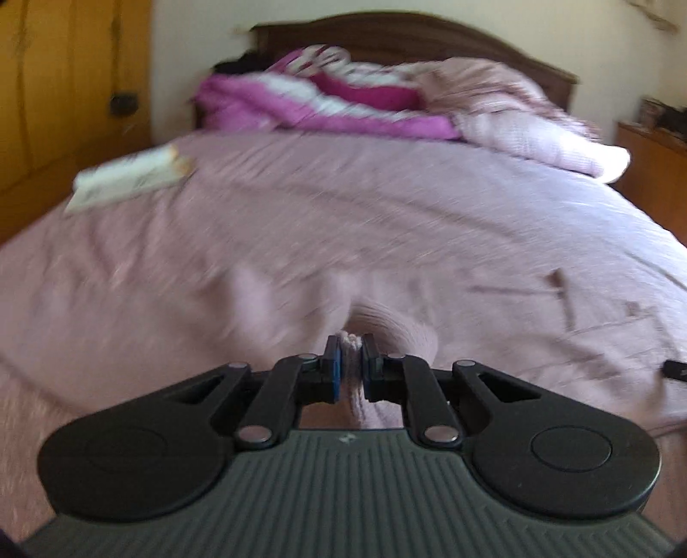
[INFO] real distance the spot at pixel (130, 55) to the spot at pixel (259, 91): 1616 mm
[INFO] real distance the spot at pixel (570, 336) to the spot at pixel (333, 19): 2058 mm
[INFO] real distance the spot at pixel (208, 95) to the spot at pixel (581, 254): 1209 mm
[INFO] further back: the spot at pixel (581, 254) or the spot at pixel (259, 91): The spot at pixel (259, 91)
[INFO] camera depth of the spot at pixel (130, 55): 1526 mm
